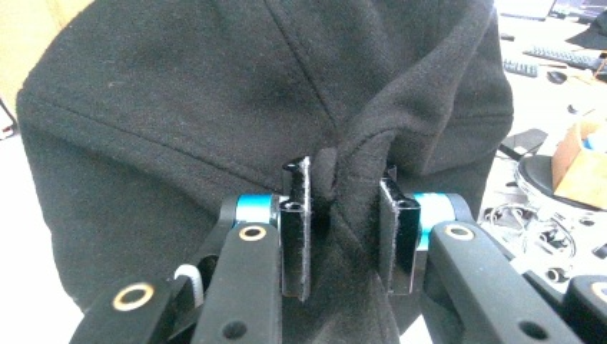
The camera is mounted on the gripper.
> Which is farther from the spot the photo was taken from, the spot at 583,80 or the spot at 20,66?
spot at 20,66
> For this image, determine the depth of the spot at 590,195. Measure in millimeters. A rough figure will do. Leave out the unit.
949
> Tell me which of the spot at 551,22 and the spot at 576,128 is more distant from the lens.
spot at 551,22
